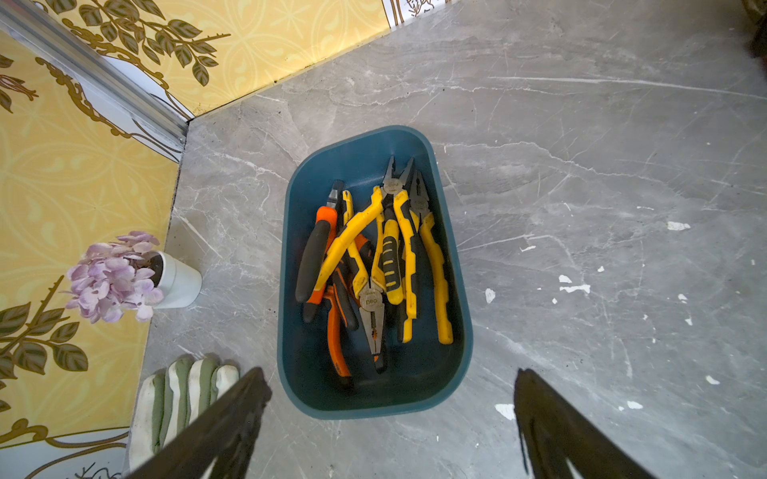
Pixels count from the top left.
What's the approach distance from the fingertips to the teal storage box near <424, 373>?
103 mm
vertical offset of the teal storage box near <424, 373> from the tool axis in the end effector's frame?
down: 133 mm
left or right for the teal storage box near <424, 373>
right
